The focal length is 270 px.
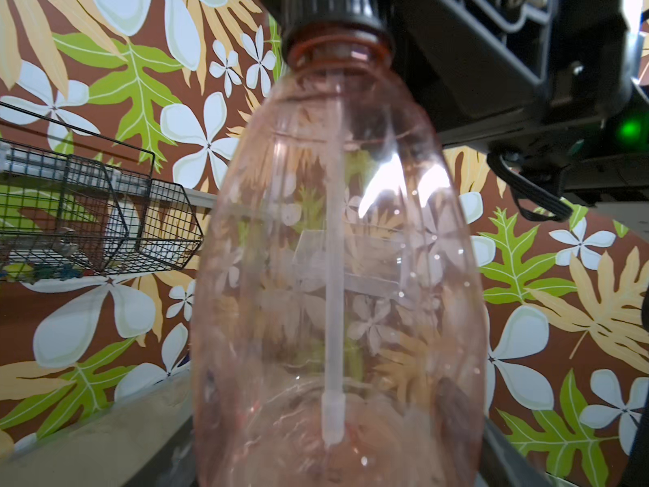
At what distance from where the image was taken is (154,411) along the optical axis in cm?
52.6

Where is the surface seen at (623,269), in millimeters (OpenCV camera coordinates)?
(574, 47, 494)

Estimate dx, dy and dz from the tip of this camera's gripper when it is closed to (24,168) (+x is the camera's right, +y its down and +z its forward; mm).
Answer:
(-372, -136, 255)

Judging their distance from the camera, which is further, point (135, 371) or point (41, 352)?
point (135, 371)

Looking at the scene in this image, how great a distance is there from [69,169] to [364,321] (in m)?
0.487

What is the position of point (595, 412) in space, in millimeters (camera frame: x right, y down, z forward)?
(537, 313, 514)

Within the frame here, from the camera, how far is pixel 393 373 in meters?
0.065

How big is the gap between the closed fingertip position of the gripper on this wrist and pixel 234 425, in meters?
0.039

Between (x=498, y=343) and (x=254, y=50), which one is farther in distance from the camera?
(x=254, y=50)

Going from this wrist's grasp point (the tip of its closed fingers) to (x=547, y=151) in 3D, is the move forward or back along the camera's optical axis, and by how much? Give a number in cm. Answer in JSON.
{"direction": "forward", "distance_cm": 3.8}

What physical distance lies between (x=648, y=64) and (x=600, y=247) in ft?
1.092

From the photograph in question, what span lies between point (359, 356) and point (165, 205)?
1.917 feet

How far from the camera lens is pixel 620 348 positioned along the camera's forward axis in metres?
0.497

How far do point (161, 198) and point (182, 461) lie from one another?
546 mm

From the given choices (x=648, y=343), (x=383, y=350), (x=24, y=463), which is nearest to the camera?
(x=383, y=350)

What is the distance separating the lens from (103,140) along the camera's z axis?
0.442 metres

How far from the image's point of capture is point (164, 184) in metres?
0.521

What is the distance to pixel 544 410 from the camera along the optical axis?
0.550 m

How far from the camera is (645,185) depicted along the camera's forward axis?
0.154 meters

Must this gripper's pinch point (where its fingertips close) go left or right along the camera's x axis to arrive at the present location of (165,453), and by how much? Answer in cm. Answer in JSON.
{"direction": "left", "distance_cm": 4.1}

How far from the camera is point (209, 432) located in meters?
0.070

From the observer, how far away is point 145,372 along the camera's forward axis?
1.976ft

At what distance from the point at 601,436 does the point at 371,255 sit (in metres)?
0.780

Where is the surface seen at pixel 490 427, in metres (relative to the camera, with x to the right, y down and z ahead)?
(0.044, 0.046, 0.071)

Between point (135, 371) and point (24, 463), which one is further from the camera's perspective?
point (135, 371)

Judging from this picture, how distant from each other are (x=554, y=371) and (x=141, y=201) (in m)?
0.864

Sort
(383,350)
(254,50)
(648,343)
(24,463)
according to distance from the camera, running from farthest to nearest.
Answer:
1. (254,50)
2. (648,343)
3. (24,463)
4. (383,350)
